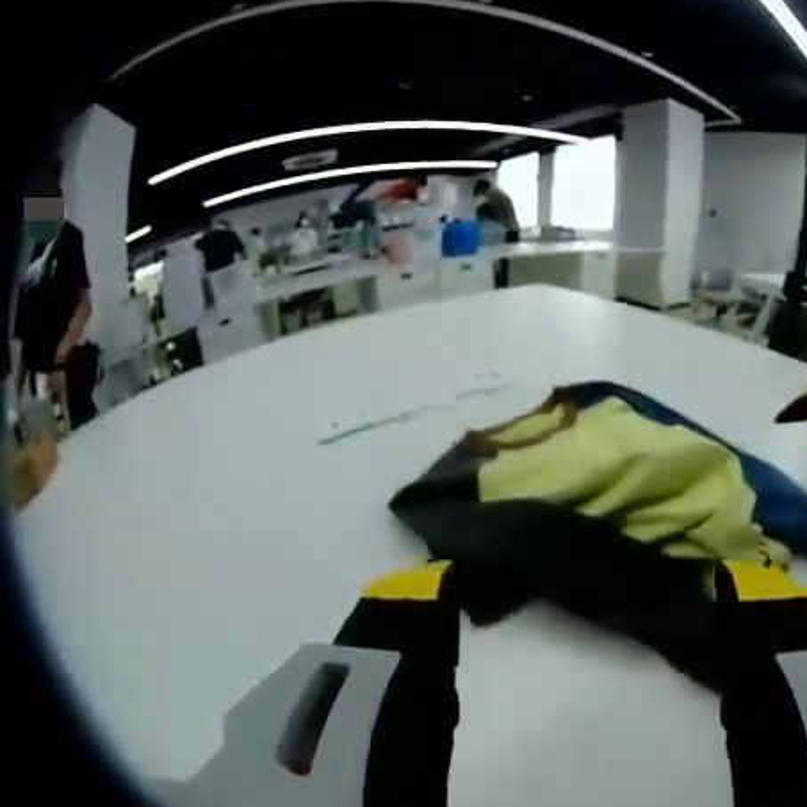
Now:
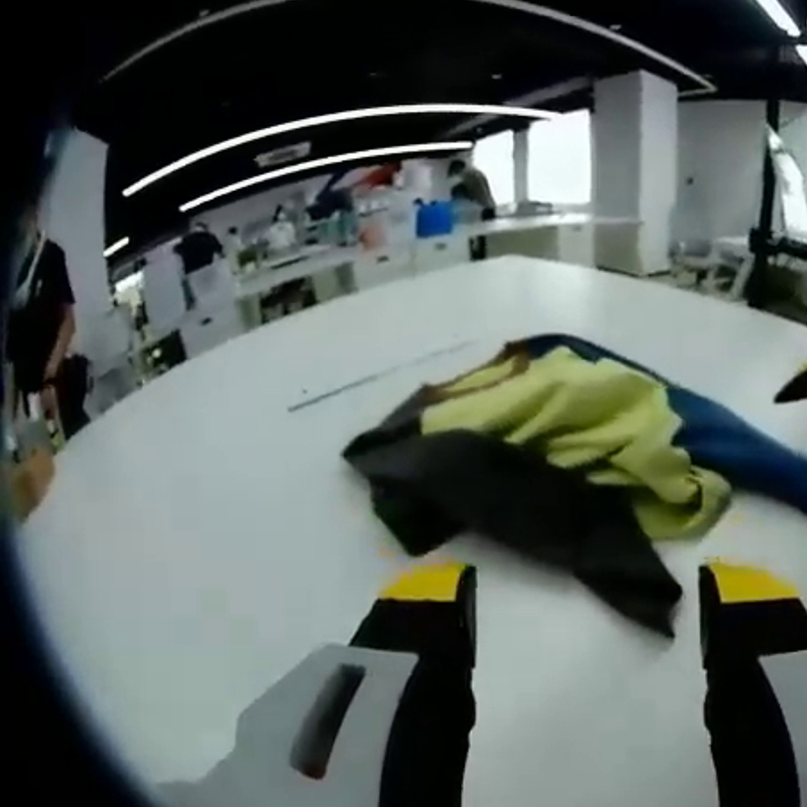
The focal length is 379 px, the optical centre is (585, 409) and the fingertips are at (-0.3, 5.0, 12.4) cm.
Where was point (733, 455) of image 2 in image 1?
[793, 522]
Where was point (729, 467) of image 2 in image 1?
[790, 535]
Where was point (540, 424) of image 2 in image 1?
[619, 495]
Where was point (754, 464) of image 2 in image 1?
out of view
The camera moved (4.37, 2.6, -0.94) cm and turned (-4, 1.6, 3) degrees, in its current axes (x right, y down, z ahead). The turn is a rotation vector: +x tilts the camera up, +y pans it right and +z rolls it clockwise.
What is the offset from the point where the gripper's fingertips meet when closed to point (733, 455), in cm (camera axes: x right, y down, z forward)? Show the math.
Match in image 1: (793, 522)
Lens distortion: too large to triangulate
Estimated depth ≈ 25.6 cm
Right of the camera ≈ 10.6 cm
Down from the camera ≈ 3.3 cm
From the fingertips = (right, down, depth) - fingertips = (10.6, 3.3, 25.6) - (-0.3, 5.0, 12.4) = (10.9, -1.7, 13.2) cm
Between the fingers? no
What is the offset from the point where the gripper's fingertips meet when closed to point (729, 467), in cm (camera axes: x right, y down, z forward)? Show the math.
Match in image 1: (790, 535)
Lens distortion: too large to triangulate
Estimated depth ≈ 25.5 cm
Right of the camera ≈ 10.3 cm
Down from the camera ≈ 4.2 cm
From the fingertips = (right, down, depth) - fingertips = (10.3, 4.2, 25.5) - (-0.3, 5.0, 12.4) = (10.6, -0.8, 13.1) cm
Between the fingers? no
